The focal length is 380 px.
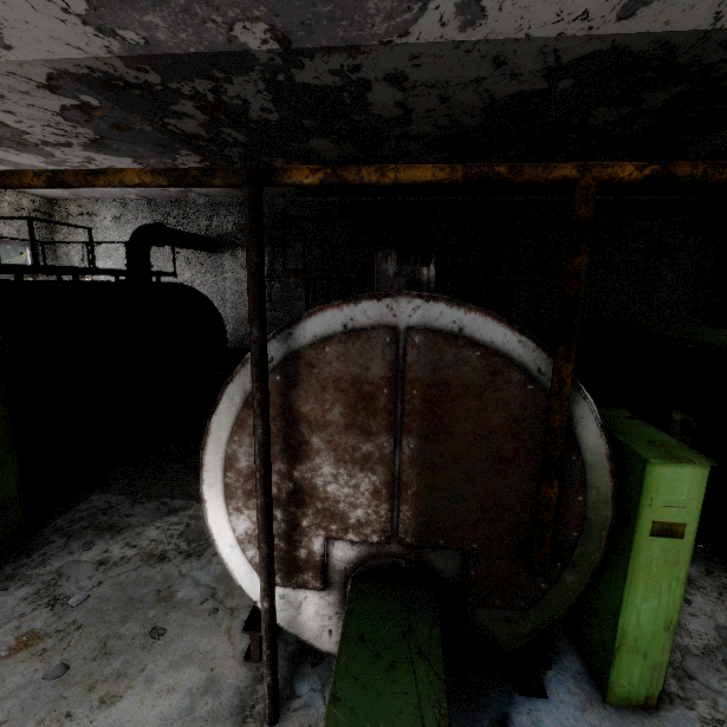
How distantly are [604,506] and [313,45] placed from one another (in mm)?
6333

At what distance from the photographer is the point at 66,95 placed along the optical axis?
21.5ft

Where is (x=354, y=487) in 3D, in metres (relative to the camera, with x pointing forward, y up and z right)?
(3.33, -1.09, -0.08)

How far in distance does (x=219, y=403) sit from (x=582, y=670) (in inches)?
176

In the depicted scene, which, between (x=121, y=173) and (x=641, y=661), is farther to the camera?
(x=641, y=661)

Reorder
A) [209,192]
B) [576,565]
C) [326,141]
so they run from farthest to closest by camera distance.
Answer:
[209,192] → [326,141] → [576,565]

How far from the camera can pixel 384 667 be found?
253 centimetres

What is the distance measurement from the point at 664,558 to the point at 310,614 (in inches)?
126

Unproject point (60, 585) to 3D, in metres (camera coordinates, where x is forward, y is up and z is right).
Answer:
(4.85, -2.80, -3.81)

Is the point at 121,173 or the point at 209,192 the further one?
the point at 209,192

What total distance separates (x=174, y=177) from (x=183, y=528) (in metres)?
5.34

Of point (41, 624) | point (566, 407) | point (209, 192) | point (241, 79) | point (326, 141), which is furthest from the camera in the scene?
point (209, 192)

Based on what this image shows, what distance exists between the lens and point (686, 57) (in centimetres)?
505

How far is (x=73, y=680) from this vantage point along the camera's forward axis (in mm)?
3723

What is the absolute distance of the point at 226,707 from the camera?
11.5 ft

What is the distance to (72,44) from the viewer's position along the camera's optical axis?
511 centimetres

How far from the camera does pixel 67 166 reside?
35.2ft

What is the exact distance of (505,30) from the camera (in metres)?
4.60

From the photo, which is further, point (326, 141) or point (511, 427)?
point (326, 141)

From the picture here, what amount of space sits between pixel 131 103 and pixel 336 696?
901 centimetres

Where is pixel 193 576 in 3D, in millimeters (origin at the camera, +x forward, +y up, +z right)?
(5022, -2786, -2231)

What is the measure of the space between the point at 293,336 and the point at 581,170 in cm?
231

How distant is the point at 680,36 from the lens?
4622 millimetres
